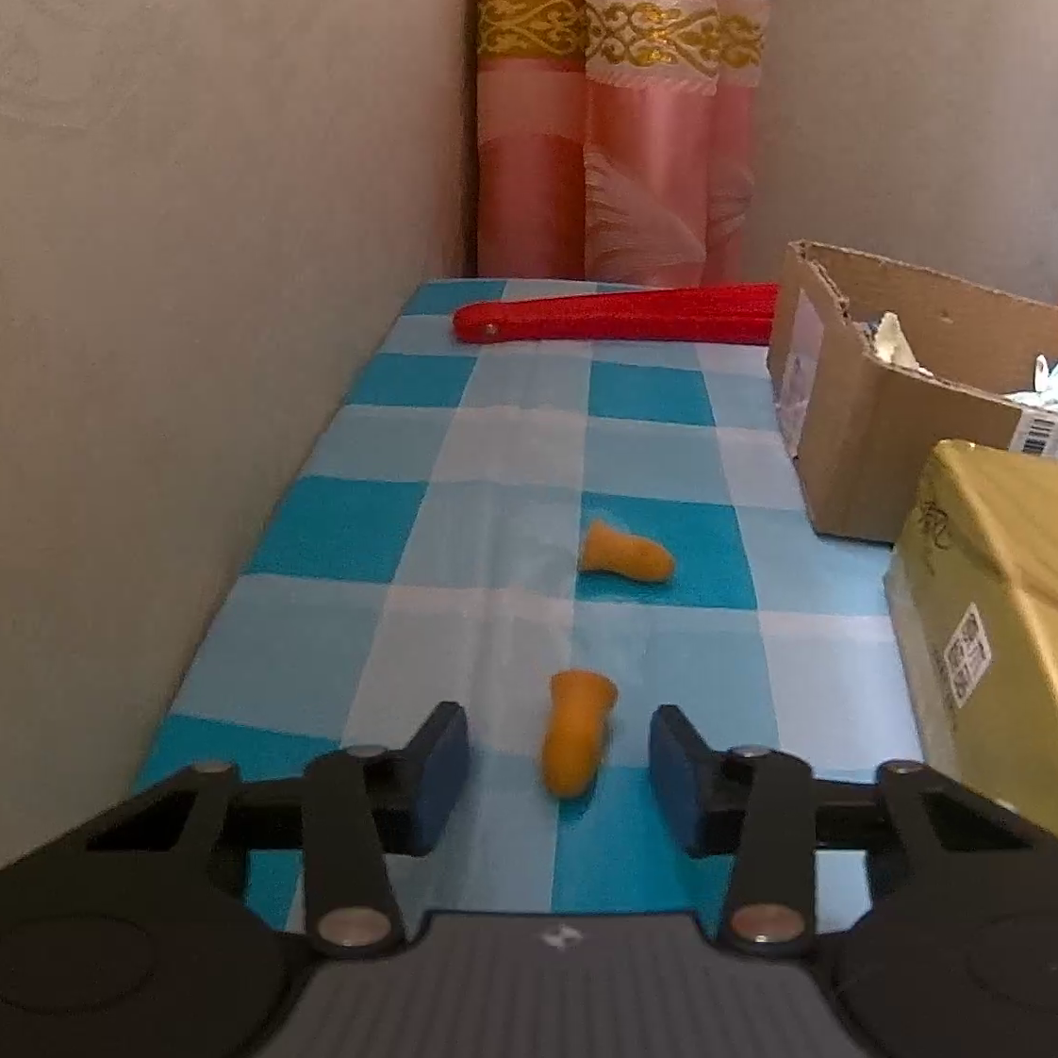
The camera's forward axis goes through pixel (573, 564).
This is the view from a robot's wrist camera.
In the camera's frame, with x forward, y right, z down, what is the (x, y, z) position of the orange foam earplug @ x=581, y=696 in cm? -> (16.0, 0.5, 3.3)
